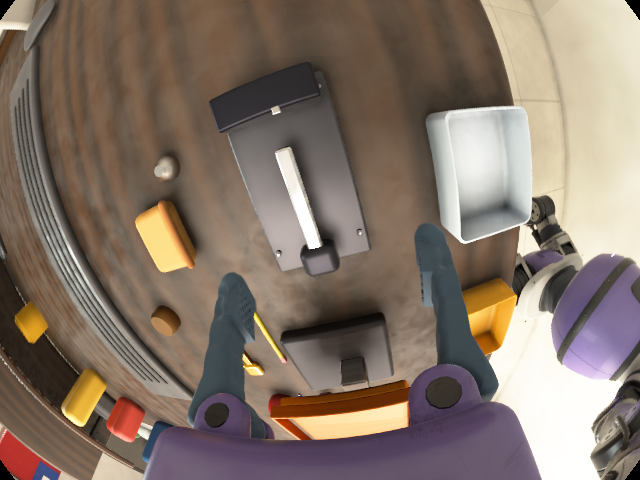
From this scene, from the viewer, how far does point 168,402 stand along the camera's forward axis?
483 millimetres

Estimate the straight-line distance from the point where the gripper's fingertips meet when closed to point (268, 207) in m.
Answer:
0.110

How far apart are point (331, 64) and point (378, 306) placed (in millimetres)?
271

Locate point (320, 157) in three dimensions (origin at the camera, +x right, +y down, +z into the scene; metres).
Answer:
(0.000, -0.072, 0.197)

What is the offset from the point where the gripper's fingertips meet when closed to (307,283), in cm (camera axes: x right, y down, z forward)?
(-2.0, 3.3, 13.0)

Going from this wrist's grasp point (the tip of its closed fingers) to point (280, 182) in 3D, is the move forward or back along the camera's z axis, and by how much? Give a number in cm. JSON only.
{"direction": "forward", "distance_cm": 7.2}

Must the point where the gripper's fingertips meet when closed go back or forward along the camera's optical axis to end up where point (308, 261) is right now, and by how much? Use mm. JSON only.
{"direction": "forward", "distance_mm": 72}

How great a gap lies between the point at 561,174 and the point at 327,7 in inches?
72.62

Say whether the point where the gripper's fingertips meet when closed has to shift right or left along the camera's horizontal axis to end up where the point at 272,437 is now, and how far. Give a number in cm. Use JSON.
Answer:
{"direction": "left", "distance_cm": 2.2}

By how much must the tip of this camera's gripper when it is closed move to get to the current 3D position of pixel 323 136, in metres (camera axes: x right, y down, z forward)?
(-0.002, -0.107, 0.054)

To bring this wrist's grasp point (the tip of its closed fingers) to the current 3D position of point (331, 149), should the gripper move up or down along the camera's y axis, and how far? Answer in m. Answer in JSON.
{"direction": "up", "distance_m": 0.096}

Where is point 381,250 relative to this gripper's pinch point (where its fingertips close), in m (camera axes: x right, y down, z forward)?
(0.061, -0.006, 0.110)

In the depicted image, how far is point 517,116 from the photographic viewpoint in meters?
0.146

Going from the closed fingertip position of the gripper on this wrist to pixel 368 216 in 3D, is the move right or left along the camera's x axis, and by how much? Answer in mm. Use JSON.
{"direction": "right", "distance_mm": 43}

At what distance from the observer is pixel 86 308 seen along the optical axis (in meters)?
0.296

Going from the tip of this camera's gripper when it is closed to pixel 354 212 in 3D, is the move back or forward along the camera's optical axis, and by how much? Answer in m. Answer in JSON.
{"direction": "forward", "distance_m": 0.083}

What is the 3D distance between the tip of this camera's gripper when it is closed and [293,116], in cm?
13.5

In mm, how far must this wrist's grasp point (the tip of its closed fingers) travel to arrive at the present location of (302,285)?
139

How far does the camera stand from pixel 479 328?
298 mm

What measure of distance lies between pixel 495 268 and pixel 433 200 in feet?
0.486
